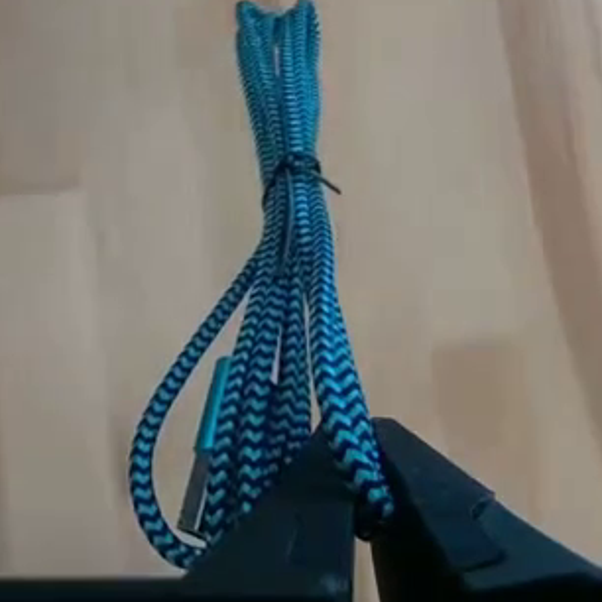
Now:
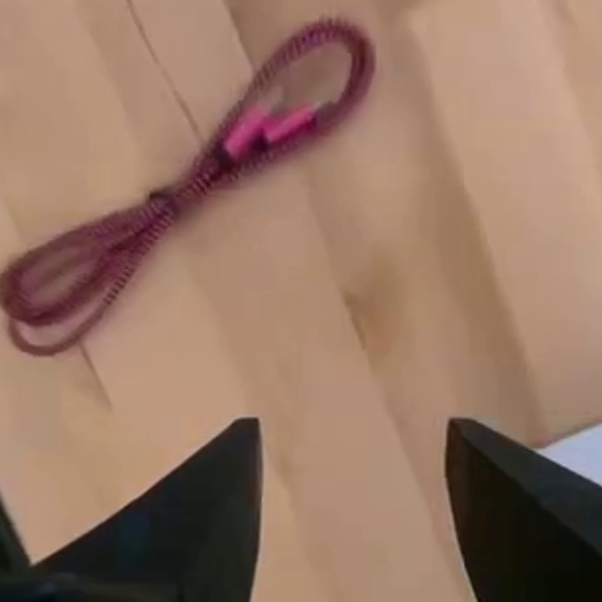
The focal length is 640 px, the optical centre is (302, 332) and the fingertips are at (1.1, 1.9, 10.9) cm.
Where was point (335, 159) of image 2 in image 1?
out of view
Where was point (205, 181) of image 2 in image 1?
out of view
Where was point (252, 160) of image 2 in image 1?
out of view
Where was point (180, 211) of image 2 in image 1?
out of view
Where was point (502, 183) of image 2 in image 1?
[22, 358]
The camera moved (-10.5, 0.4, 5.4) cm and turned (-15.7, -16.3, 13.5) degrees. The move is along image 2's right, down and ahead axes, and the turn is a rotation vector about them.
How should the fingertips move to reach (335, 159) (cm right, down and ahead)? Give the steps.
Match in image 1: out of view, so can't triangulate
Depth ≈ 21.3 cm
Right of the camera = (x − centre x) × depth / focal length = (335 − 302) × 21.3 / 640 = 1.1 cm
Down from the camera = (y − centre y) × depth / focal length = (159 − 332) × 21.3 / 640 = -5.8 cm
From the fingertips = (right, down, depth) − fingertips = (1.1, -5.8, 21.3) − (1.1, 1.9, 10.9) = (0.0, -7.7, 10.4) cm
Would the fingertips close on that exact spot? no
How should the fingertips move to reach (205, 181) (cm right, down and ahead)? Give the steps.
Match in image 1: out of view, so can't triangulate
Depth ≈ 20.8 cm
Right of the camera = (x − centre x) × depth / focal length = (205 − 302) × 20.8 / 640 = -3.2 cm
Down from the camera = (y − centre y) × depth / focal length = (181 − 332) × 20.8 / 640 = -4.9 cm
From the fingertips = (right, down, depth) − fingertips = (-3.2, -4.9, 20.8) − (1.1, 1.9, 10.9) = (-4.3, -6.8, 9.9) cm
Would the fingertips close on that exact spot? no
